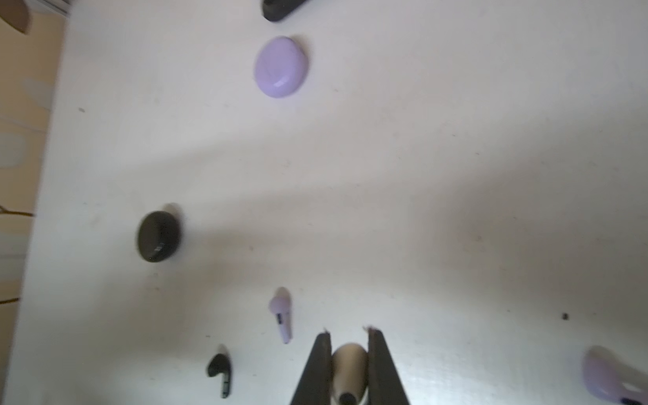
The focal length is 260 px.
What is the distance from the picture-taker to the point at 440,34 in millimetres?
178

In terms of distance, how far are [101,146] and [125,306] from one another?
0.729 feet

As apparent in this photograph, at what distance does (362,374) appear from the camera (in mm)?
74

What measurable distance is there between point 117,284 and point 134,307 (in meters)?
0.04

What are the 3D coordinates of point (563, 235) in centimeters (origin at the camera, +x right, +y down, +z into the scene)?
(12.9, 1.6, 13.1)

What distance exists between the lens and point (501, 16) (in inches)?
6.26

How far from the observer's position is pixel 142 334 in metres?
0.30

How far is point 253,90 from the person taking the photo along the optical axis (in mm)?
266

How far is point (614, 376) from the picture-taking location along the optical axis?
112mm

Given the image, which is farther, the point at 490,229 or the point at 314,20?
the point at 314,20

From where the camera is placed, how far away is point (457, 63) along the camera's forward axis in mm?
170

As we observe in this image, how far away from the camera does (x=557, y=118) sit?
13.8cm

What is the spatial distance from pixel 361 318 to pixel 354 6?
0.763ft

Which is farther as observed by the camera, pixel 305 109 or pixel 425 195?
pixel 305 109

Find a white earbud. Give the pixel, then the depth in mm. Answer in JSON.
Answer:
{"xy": [350, 367], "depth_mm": 74}

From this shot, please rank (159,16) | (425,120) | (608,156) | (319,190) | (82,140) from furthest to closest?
(82,140) > (159,16) > (319,190) > (425,120) > (608,156)

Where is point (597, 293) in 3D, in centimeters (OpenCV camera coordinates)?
(13.8, 4.3, 12.1)

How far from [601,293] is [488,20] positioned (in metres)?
0.17
